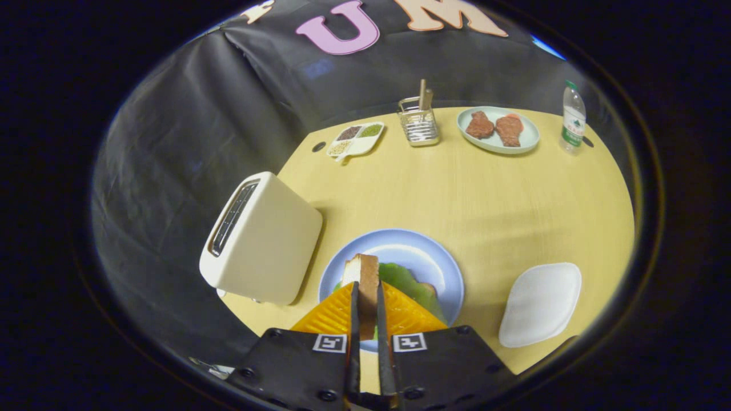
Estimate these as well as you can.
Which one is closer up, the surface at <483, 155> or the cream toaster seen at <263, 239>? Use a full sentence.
Looking at the surface at <483, 155> and the cream toaster seen at <263, 239>, the camera sits closer to the cream toaster seen at <263, 239>.
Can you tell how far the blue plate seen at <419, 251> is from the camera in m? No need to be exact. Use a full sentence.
From the lens, the blue plate seen at <419, 251> is about 0.25 meters away.
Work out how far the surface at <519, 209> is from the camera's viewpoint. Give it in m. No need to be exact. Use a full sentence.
The estimated depth of the surface at <519, 209> from the camera is 0.23 meters.
